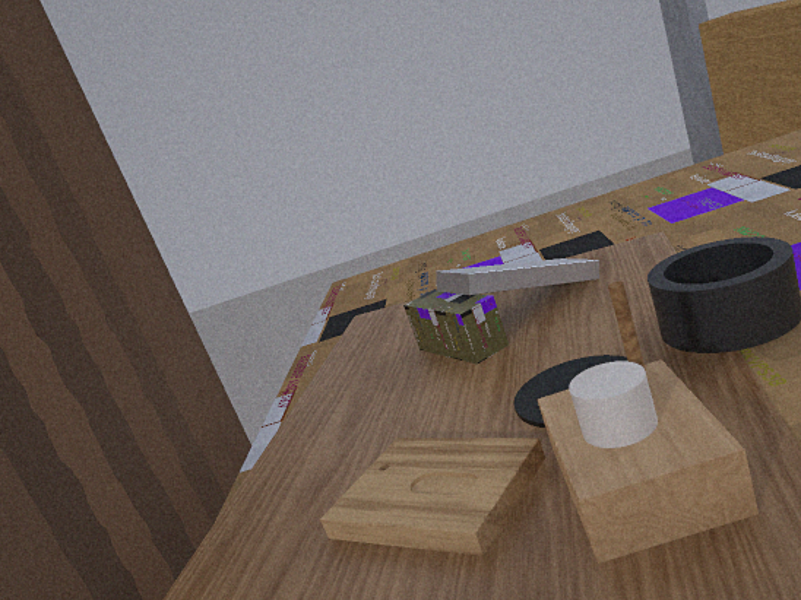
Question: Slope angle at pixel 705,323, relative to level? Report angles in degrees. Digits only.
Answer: 90

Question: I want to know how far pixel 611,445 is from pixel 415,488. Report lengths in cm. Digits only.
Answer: 13.2

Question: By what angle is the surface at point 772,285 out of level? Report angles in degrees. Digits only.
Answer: 90

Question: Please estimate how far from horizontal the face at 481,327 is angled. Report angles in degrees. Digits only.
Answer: 90

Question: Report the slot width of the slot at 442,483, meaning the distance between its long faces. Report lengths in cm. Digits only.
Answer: 2.1

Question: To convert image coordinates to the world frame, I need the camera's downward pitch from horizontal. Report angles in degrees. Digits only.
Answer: 15

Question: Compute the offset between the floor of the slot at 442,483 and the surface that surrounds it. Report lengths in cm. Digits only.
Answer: 0.3

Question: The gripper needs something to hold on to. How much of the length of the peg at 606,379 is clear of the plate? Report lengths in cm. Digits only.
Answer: 2.9

